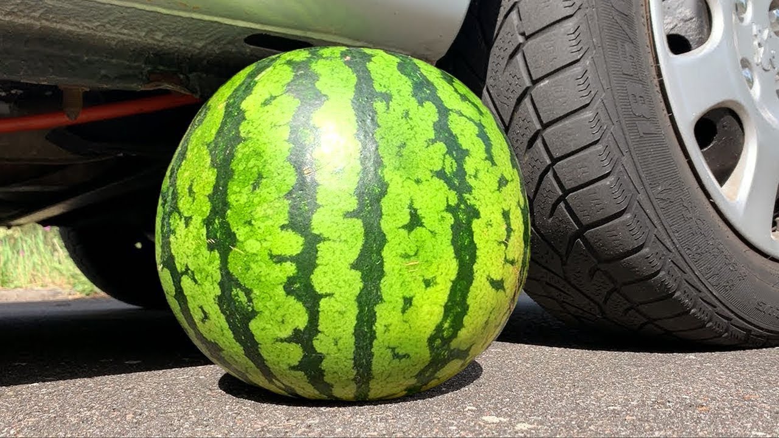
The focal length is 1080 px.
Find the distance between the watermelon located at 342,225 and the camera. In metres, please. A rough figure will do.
I'd say 0.67 metres.
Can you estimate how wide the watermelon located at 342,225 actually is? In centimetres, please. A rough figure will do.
Approximately 23 centimetres.
